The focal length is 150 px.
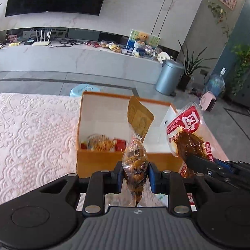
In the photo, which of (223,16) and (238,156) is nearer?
(238,156)

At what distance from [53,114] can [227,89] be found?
2.87 metres

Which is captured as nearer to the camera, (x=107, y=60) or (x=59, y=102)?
(x=59, y=102)

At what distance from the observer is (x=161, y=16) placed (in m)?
1.47

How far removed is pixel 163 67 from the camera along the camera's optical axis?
161.3 centimetres

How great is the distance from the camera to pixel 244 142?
149.4 cm

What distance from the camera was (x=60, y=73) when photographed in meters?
1.52

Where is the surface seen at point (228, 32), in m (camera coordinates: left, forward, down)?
(-1.567, 1.601, -1.472)

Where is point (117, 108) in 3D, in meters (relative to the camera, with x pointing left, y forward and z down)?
(0.023, 0.464, -0.052)

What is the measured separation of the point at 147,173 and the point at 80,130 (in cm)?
35.4

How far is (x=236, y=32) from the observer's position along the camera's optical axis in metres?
1.56

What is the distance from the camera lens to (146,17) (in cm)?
146.9

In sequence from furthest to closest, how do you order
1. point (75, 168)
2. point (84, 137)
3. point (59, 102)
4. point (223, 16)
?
point (223, 16), point (59, 102), point (84, 137), point (75, 168)

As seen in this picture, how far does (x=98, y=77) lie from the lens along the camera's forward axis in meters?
1.64

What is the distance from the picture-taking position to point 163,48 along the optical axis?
5.875 ft

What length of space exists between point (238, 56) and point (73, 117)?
2714mm

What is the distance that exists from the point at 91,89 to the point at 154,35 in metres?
1.16
